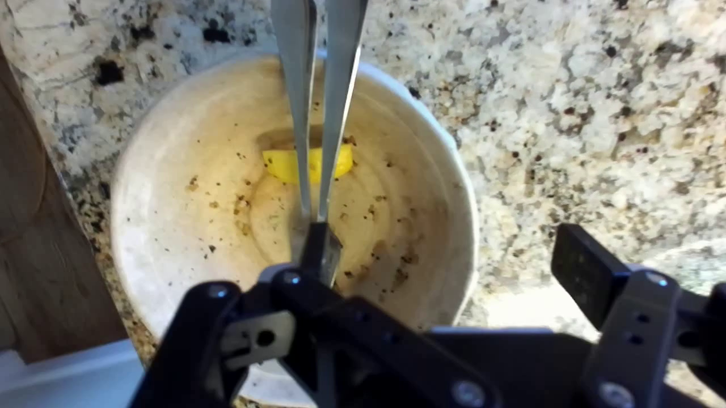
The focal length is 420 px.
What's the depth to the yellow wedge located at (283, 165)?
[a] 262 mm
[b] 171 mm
a
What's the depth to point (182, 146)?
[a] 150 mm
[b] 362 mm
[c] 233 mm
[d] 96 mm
c
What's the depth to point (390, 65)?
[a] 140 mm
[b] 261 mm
b
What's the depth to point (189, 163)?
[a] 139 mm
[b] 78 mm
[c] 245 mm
c
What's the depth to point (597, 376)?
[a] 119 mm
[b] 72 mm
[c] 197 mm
b
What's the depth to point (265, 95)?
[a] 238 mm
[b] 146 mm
a
